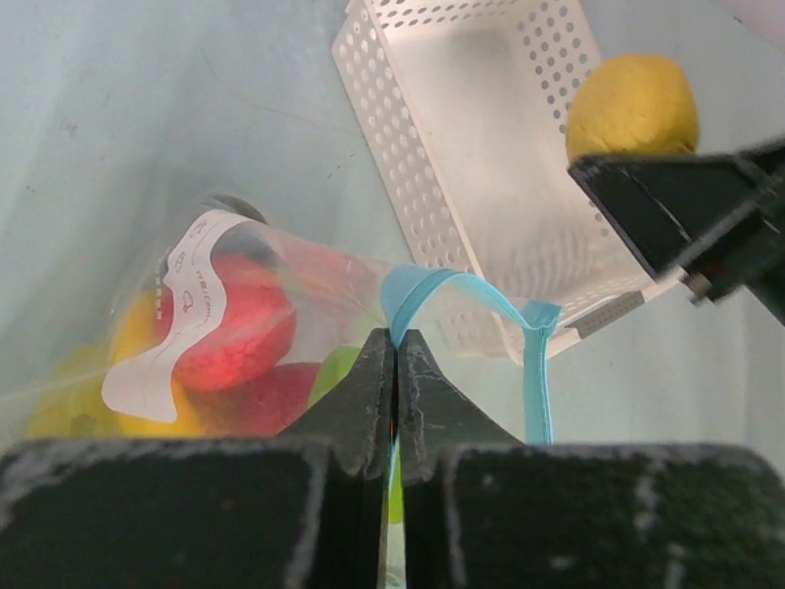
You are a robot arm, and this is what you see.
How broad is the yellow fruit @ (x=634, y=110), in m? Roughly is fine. 0.06 m
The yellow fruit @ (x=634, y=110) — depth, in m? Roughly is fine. 0.29 m
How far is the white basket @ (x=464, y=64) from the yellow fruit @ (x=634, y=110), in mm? 257 mm
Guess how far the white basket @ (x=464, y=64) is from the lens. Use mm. 512 mm
